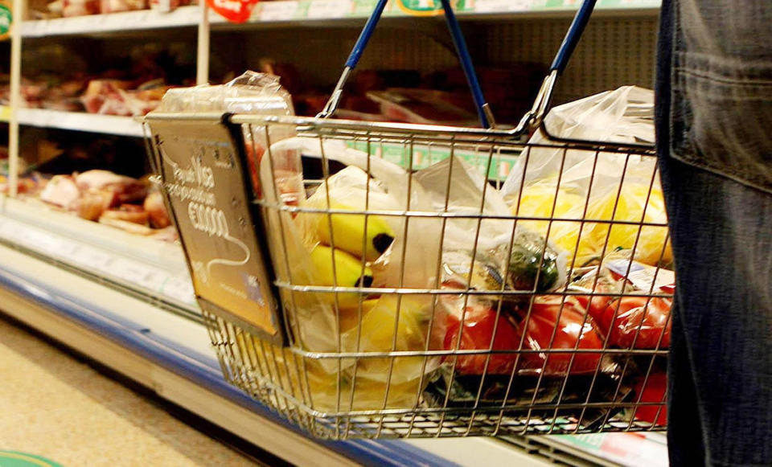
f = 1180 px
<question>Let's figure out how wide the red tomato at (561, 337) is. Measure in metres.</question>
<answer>My estimate is 0.071 m.</answer>
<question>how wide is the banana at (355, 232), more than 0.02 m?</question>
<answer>Yes.</answer>
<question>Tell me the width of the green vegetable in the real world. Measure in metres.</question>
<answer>Looks like 0.050 m.</answer>
